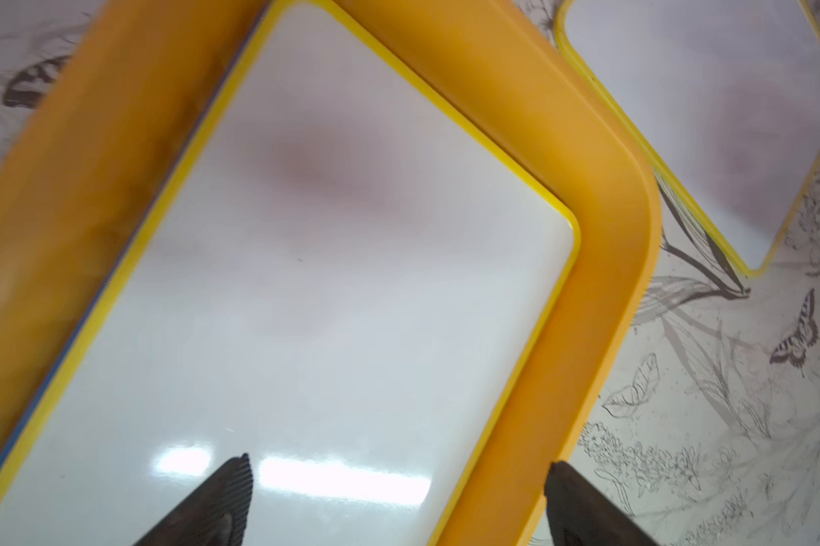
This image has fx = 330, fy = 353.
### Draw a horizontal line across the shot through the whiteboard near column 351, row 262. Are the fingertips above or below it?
below

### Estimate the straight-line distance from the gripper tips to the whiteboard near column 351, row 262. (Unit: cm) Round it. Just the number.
12

